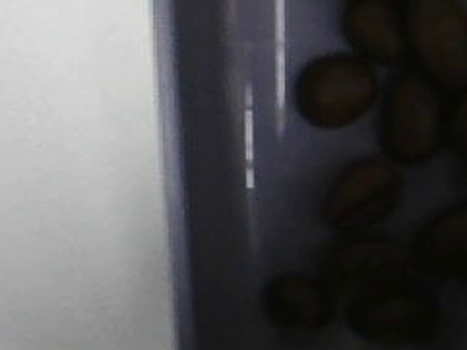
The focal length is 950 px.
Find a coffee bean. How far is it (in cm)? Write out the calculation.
Pixel: (336, 87)
Endpoints: (297, 90), (376, 90)
Size in pixels = 376 - 297 = 79 px
Real size ~ 1.0 cm
Depth = focal length * real size / size in pixels = 950 * 1.0 / 79 = 12.0 cm
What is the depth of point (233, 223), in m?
0.132
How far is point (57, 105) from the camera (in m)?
0.125
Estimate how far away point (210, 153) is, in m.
0.129
